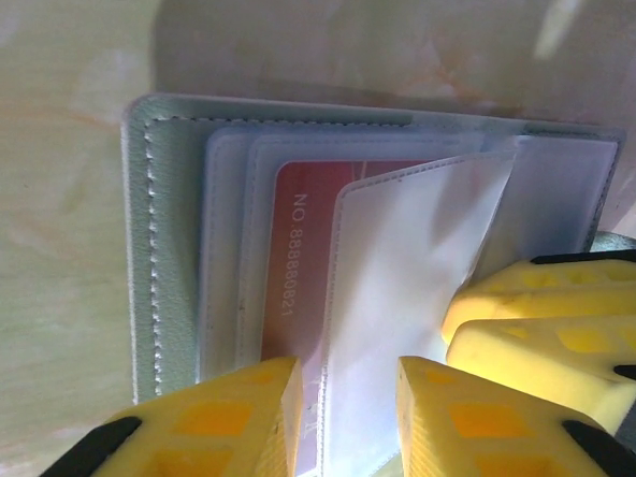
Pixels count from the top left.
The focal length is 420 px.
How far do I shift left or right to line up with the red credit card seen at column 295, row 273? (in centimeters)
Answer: It comes to 1.1 centimeters left.
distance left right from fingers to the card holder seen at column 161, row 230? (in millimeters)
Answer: Estimate: 34 millimeters left.
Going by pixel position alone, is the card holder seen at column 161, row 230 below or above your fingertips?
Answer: In the image, the card holder seen at column 161, row 230 is above the fingertips.
